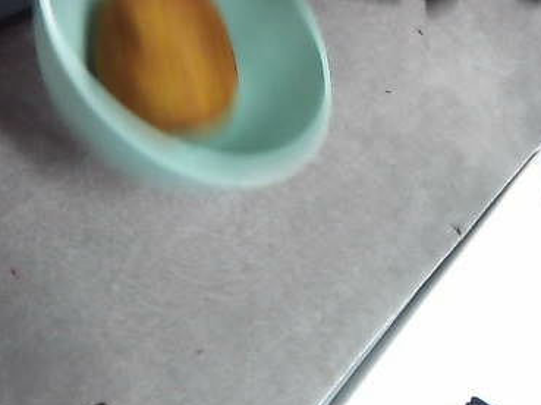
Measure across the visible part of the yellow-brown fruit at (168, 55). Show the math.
Actual size ~ 6.5 cm
Edges: (93, 55), (233, 55)
Size in the image = 233 - 93 = 140 px
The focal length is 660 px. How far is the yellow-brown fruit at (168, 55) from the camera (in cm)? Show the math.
Distance = focal length * actual size / size in the image = 660 * 6.5 / 140 = 30.6 cm
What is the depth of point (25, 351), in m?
0.29
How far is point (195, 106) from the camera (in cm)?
30.7
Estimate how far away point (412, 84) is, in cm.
47.4
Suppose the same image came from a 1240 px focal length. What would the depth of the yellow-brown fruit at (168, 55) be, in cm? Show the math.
Distance = focal length * actual size / size in the image = 1240 * 6.5 / 140 = 57.6 cm
